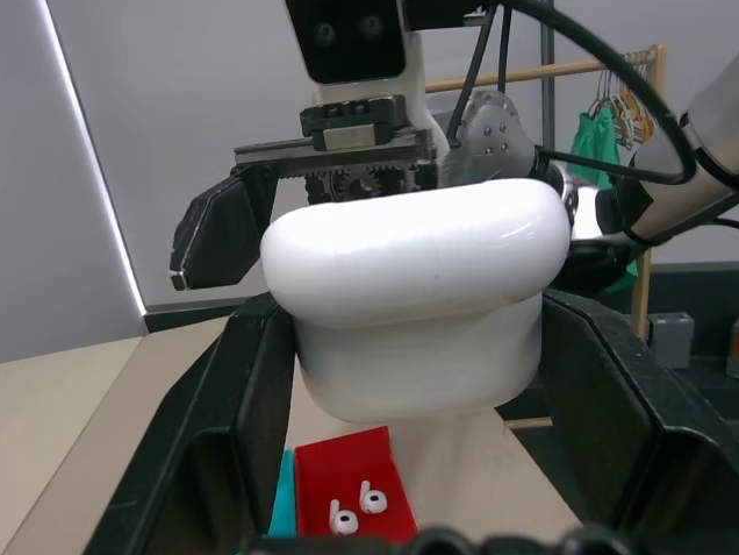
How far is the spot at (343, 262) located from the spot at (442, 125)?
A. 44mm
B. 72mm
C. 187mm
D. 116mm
C. 187mm
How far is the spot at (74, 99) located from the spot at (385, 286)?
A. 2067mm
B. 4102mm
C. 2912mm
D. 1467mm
D. 1467mm
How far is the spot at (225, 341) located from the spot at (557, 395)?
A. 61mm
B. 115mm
A. 61mm
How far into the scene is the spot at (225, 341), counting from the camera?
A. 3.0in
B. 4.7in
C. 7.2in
A. 3.0in
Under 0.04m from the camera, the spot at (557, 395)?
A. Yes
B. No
B. No
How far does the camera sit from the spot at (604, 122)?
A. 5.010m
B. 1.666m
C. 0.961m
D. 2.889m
C. 0.961m
